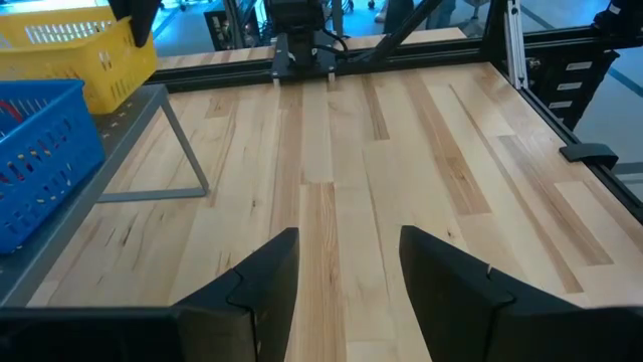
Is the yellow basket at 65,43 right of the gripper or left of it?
Left.
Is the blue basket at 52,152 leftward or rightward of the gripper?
Left.
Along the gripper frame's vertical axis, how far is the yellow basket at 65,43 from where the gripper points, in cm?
Up: 7.2 centimetres.
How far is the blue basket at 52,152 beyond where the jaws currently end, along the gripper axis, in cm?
10.0 centimetres.
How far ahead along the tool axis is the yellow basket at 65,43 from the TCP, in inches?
6.2 inches.
